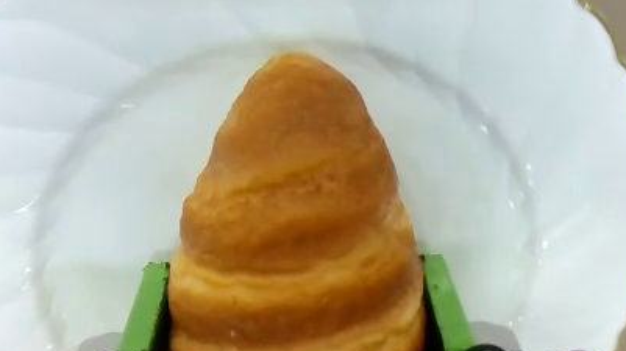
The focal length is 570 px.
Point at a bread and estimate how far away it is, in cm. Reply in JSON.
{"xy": [298, 280], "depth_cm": 11.6}
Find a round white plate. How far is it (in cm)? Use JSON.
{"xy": [83, 92], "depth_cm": 13.0}
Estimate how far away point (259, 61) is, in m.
0.129
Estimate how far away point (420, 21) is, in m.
0.125
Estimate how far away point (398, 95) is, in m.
0.133
